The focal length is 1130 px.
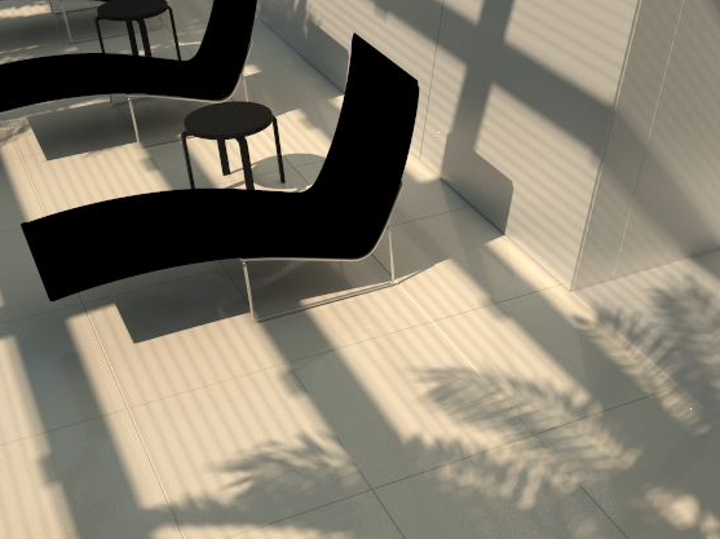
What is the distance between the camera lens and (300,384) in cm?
568

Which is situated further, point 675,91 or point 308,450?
point 675,91

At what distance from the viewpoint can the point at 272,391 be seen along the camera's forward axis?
18.5 feet

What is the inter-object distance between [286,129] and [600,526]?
4.74 m

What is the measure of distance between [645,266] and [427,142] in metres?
2.02

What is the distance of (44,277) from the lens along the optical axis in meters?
5.92

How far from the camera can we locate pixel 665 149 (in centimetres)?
605

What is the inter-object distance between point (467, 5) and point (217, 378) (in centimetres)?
293

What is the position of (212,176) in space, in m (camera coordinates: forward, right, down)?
(7.93, -0.98, -0.61)

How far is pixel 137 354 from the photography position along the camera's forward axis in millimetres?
6046

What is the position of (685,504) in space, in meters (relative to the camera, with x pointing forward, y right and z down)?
(4.64, 1.39, 1.00)

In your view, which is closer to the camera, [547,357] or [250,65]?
[547,357]

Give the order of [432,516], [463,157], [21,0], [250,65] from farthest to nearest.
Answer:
[21,0]
[250,65]
[463,157]
[432,516]

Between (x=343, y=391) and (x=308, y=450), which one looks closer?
(x=308, y=450)

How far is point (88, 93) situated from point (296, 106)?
1.58m

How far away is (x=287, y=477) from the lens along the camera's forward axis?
16.6 ft

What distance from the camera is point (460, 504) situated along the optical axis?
4781 millimetres

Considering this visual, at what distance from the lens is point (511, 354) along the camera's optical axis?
226 inches

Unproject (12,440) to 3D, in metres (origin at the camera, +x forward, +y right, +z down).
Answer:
(5.48, -1.64, 0.82)

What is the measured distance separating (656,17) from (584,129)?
69 centimetres

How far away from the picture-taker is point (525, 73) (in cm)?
658

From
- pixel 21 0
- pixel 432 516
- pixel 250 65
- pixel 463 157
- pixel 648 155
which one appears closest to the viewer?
pixel 432 516

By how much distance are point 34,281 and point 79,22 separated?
4.91 metres
